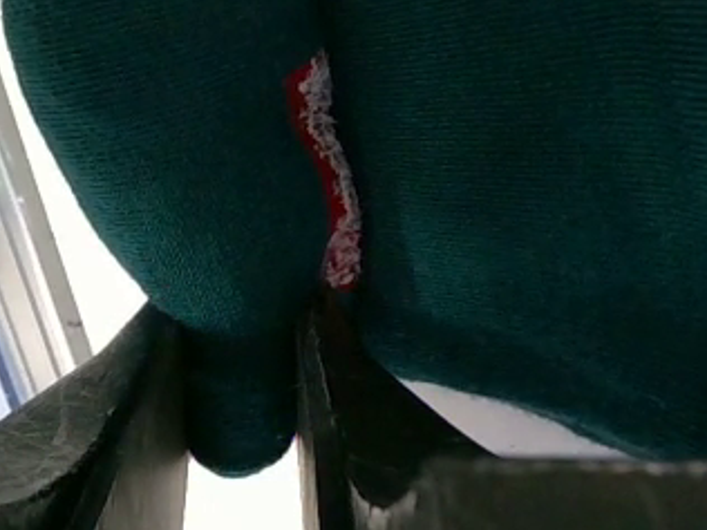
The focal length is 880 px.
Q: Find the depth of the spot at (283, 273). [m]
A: 0.124 metres
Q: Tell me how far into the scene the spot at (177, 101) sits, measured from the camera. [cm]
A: 11.0 centimetres
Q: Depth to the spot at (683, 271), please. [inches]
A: 3.9 inches
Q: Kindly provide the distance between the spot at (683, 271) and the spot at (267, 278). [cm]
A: 5.3 centimetres
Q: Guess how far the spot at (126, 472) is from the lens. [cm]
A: 8.2 centimetres
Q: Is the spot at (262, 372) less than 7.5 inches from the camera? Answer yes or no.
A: yes
